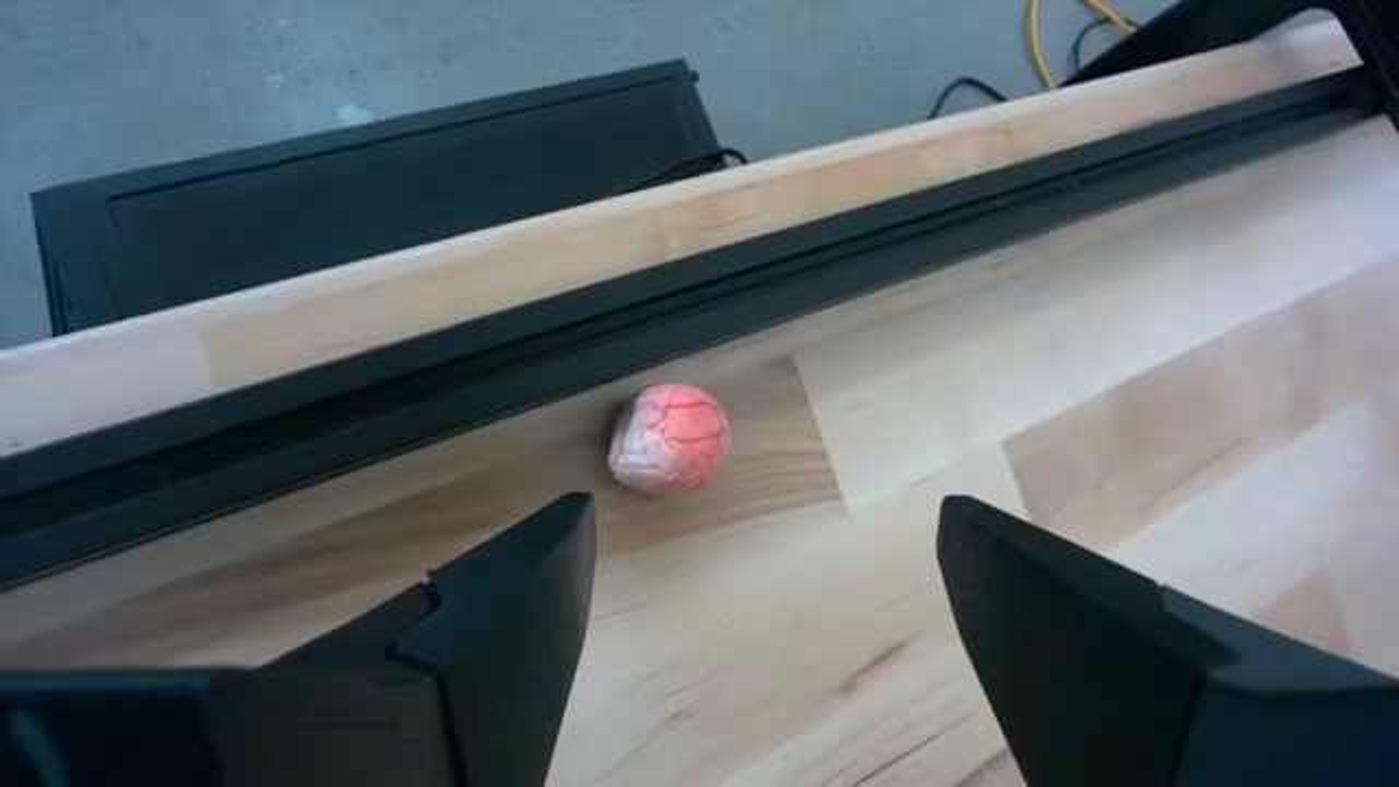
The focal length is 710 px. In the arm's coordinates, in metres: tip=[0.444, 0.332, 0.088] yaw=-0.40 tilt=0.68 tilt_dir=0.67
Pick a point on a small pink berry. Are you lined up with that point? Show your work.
Small pink berry: at (669, 438)
Going straight down, the gripper lands at: (649, 541)
Gap right in the image ≈ -0.003 m
Gap up in the image ≈ 0.020 m
Image right, in the arm's axes = (cos(yaw), sin(yaw)) = (cos(-0.40), sin(-0.40)) = (0.921, -0.389)
Image up, in the arm's axes = (-sin(yaw), cos(yaw)) = (0.389, 0.921)
Move = gap right * image right + gap up * image up = -0.003 * (0.921, -0.389) + 0.020 * (0.389, 0.921) = (0.005, 0.020) m
New position = tip + move = (0.444, 0.332) + (0.005, 0.020) = (0.449, 0.352) m
Distance to move = sqrt(0.005^2 + 0.020^2) = 0.021 m
Lined up (within 0.02 m)? 0.021 >= 0.02, so no
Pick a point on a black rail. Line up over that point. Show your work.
Black rail: at (654, 307)
Going straight down, the gripper lands at: (649, 541)
Gap right in the image ≈ -0.007 m
Gap up in the image ≈ 0.049 m
Image right, in the arm's axes = (cos(yaw), sin(yaw)) = (cos(-0.40), sin(-0.40)) = (0.921, -0.389)
Image up, in the arm's axes = (-sin(yaw), cos(yaw)) = (0.389, 0.921)
Move = gap right * image right + gap up * image up = -0.007 * (0.921, -0.389) + 0.049 * (0.389, 0.921) = (0.013, 0.048) m
New position = tip + move = (0.444, 0.332) + (0.013, 0.048) = (0.457, 0.380) m
Distance to move = sqrt(0.013^2 + 0.048^2) = 0.050 m
Lined up to begin with (within 0.02 m)? 0.050 >= 0.02, so no
